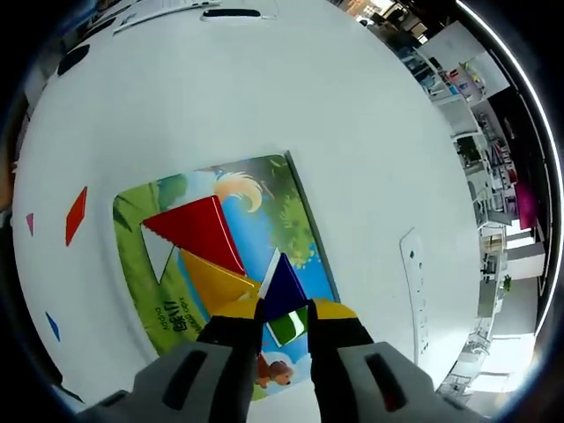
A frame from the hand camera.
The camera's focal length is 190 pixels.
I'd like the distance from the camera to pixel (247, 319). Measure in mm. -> 80 mm
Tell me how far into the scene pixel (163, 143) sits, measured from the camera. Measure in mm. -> 139 mm
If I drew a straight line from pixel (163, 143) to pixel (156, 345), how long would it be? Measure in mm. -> 173 mm
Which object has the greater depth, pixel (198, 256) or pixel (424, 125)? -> pixel (424, 125)
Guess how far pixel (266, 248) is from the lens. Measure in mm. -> 133 mm
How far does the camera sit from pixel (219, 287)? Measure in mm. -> 116 mm
